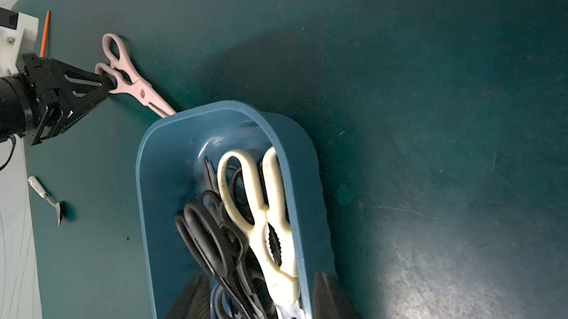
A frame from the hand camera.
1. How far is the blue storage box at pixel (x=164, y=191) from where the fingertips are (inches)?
Roughly 8.0 inches.
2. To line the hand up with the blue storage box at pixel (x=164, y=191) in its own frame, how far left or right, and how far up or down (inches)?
Left 3.2 inches / down 3.4 inches.
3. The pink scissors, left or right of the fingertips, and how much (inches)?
Left 5.3 inches.
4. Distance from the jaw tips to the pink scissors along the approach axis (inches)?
Roughly 10.8 inches.
